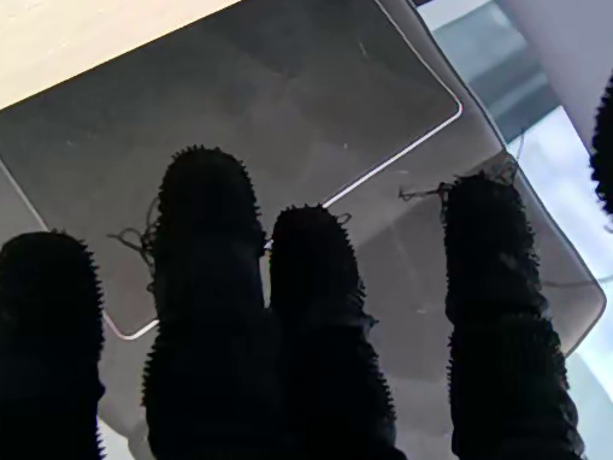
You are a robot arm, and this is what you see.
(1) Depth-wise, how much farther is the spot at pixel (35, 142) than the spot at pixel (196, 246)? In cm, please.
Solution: 36.3
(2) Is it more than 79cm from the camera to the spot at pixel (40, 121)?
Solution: No.
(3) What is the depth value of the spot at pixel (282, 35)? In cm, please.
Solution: 53.5
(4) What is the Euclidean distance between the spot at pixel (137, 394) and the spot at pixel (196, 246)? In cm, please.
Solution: 36.0
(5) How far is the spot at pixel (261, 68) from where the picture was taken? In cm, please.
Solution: 52.3
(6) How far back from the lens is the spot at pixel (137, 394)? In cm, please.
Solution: 44.3
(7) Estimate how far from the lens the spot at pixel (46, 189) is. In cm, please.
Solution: 46.8
